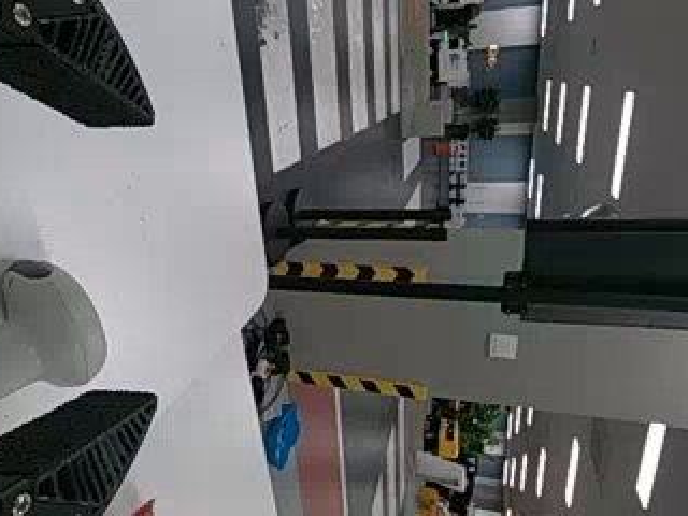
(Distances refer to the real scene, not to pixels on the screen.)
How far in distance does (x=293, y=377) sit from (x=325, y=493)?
5.056 ft

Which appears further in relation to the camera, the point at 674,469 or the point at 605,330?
the point at 674,469

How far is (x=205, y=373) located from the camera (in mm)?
562

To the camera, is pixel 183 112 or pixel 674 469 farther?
pixel 674 469

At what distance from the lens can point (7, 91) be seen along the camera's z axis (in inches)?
10.67

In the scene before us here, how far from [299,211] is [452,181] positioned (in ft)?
37.38

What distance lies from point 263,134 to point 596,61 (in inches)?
263.17

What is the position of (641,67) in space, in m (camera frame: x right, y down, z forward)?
(3.222, -2.067, 5.131)

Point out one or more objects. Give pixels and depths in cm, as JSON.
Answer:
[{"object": "grey scanner", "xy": [63, 332], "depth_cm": 24.5}]

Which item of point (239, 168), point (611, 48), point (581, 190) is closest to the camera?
point (239, 168)

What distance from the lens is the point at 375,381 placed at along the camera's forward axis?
2.50 m

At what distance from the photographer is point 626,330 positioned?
2.09m

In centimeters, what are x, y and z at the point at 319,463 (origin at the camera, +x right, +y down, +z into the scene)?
(-18.7, 151.7, 343.9)

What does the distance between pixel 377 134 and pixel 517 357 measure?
313.4 centimetres

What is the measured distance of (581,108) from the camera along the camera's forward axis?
7.89m

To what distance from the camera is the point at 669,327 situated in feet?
4.85

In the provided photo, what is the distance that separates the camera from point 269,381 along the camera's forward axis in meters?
2.33

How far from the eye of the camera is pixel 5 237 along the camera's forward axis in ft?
0.90
